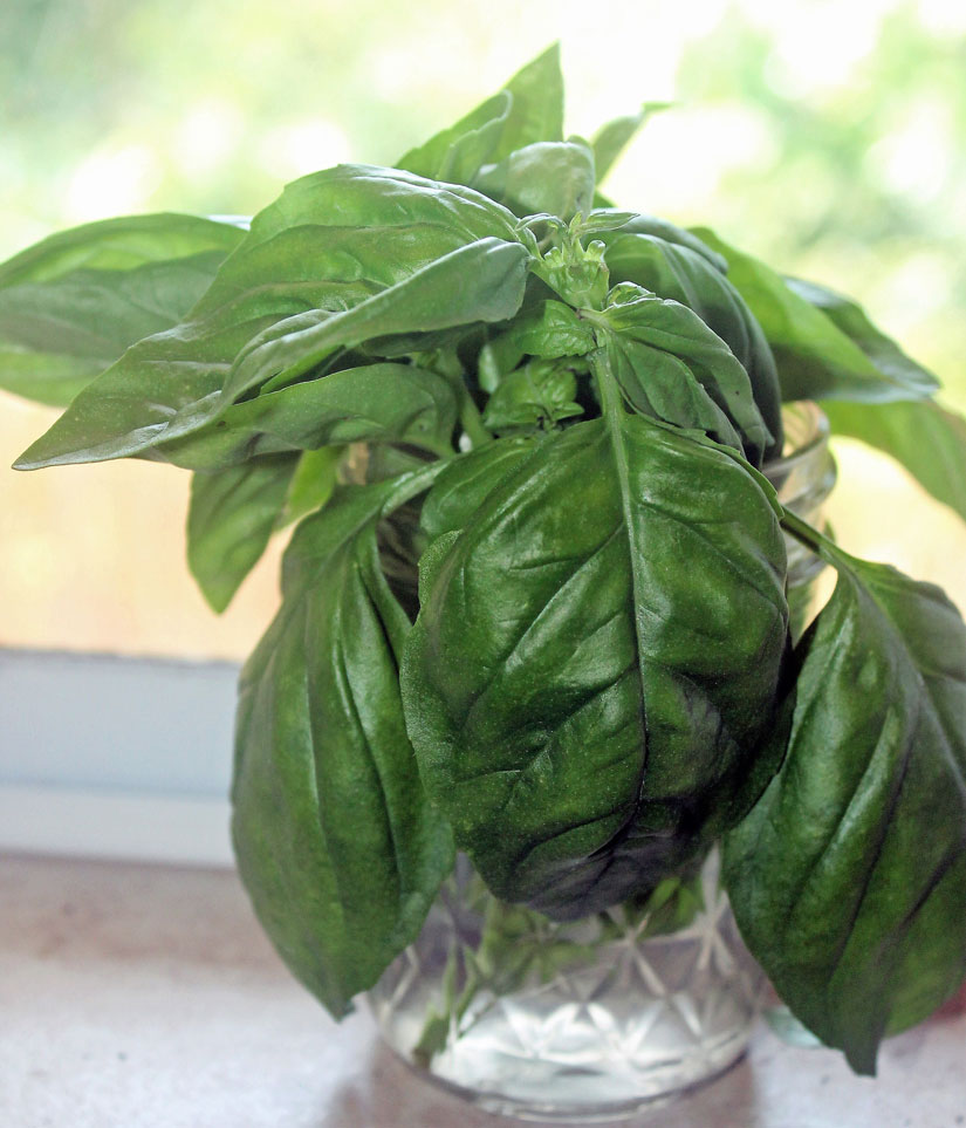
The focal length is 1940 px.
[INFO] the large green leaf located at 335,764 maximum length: 8 cm
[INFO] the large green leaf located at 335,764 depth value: 31 cm
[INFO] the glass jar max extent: 14 cm
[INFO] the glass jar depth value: 35 cm
